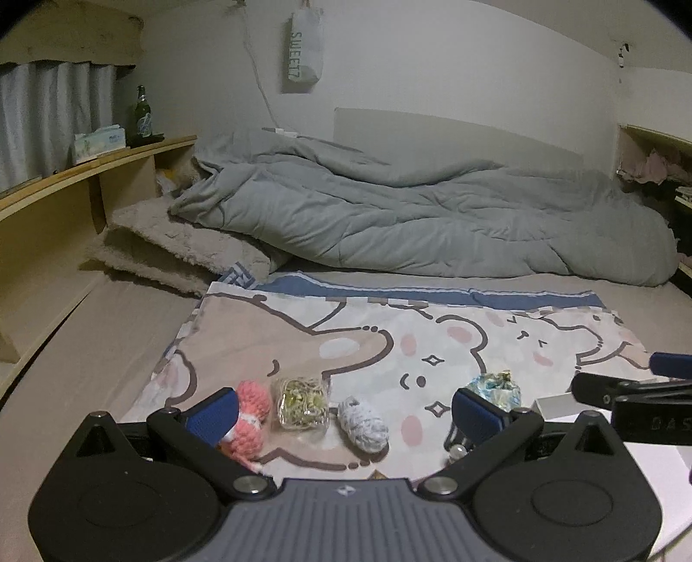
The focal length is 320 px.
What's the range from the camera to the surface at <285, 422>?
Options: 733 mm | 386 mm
386 mm
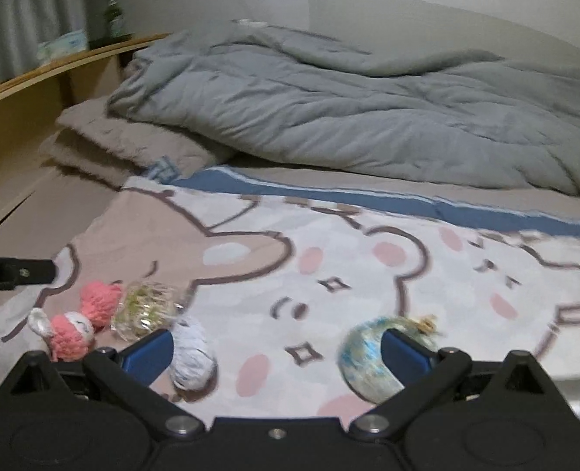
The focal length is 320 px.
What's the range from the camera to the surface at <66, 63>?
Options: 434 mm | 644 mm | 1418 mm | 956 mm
644 mm
